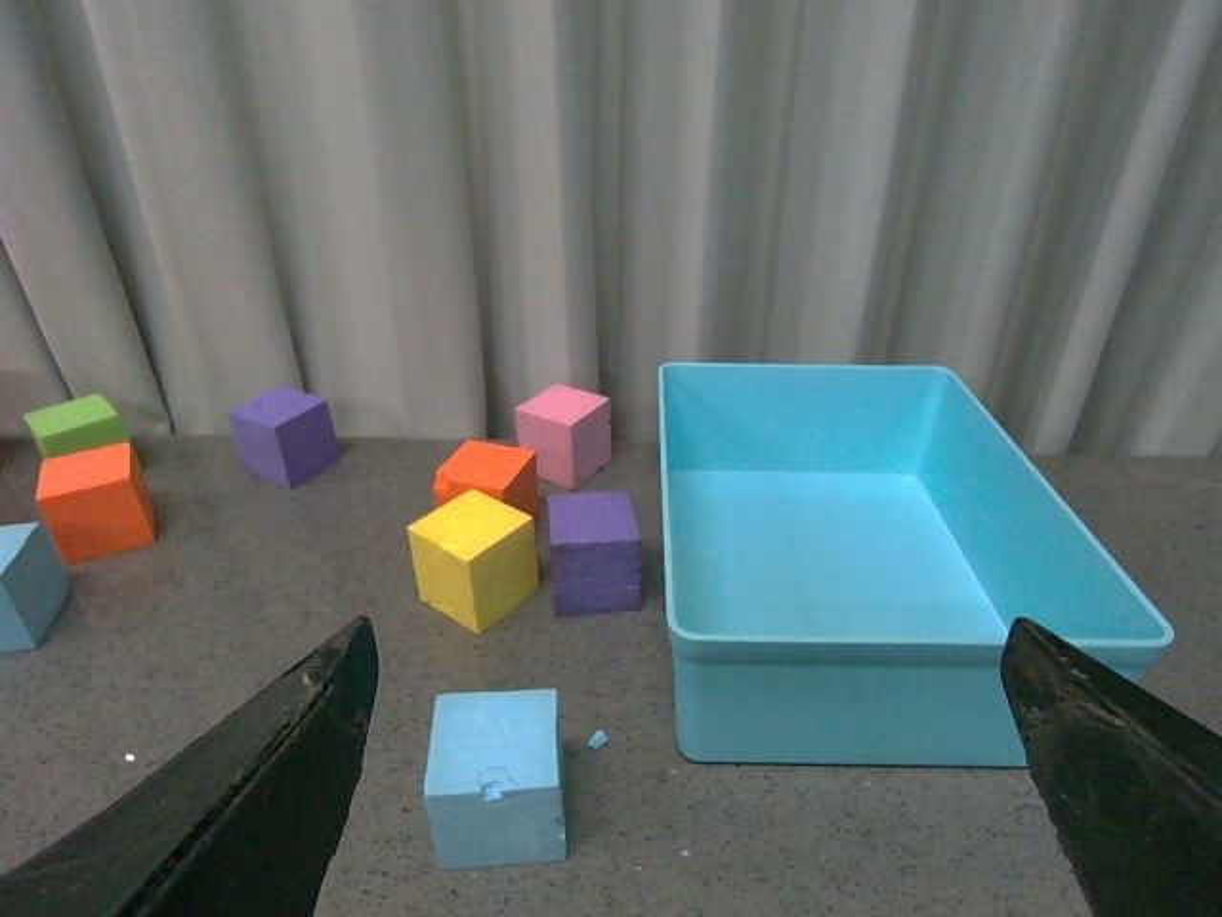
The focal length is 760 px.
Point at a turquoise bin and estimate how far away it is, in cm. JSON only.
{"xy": [863, 533], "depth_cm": 59.6}
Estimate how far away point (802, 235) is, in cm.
68.1
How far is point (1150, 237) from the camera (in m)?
0.658
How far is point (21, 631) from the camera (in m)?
0.484
